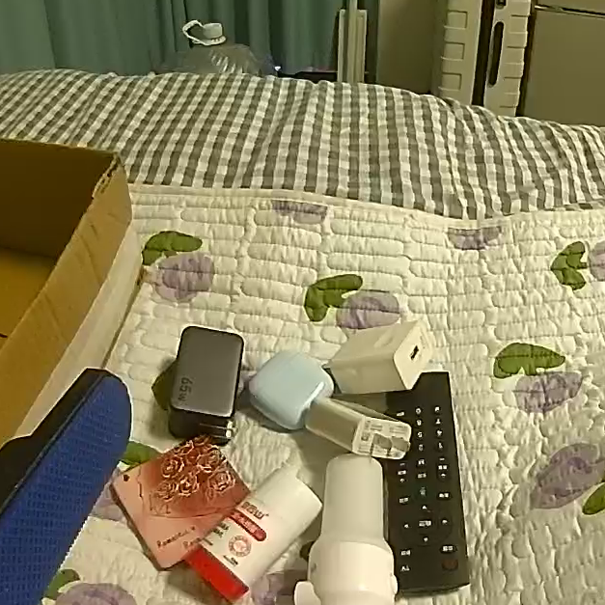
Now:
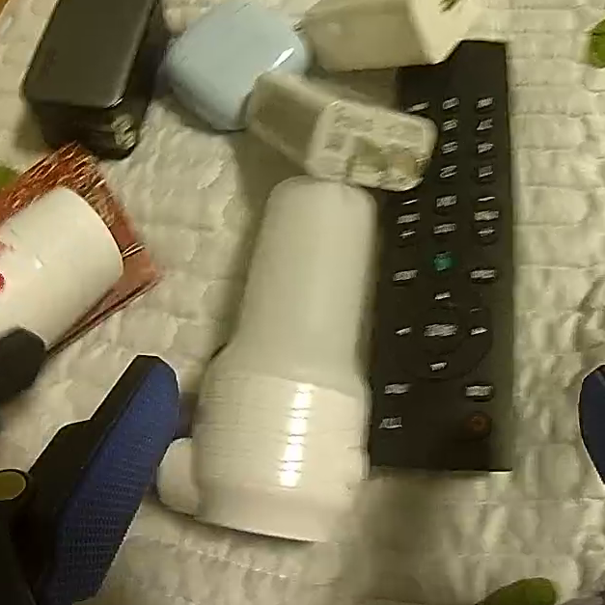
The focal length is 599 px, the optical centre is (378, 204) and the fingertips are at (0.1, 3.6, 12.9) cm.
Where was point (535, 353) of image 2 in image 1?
[476, 531]
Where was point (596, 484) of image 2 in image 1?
[515, 584]
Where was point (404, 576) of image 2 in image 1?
out of view
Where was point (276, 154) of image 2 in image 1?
[329, 444]
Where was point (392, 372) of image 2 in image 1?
[402, 545]
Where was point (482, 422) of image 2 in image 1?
[452, 563]
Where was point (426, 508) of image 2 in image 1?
out of view
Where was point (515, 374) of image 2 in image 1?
[467, 542]
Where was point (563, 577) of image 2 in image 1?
out of view
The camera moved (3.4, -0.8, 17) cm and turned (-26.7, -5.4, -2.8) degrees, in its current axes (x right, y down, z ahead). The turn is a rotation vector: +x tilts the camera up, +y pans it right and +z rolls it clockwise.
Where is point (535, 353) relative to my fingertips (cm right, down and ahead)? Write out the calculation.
Same point in image 1: (476, 531)
Lens distortion: too large to triangulate
Estimated depth ≈ 16.6 cm
Right of the camera ≈ 4.5 cm
Down from the camera ≈ 4.3 cm
Offset = (right, down, depth) - fingertips = (4.5, 4.3, 16.6) - (0.1, 3.6, 12.9) = (4.4, 0.7, 3.7) cm
Between the fingers? no
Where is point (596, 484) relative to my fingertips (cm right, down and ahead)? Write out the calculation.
Same point in image 1: (515, 584)
Lens distortion: too large to triangulate
Estimated depth ≈ 13.1 cm
Right of the camera ≈ 5.5 cm
Down from the camera ≈ 7.0 cm
Offset = (right, down, depth) - fingertips = (5.5, 7.0, 13.1) - (0.1, 3.6, 12.9) = (5.4, 3.4, 0.2) cm
Between the fingers? no
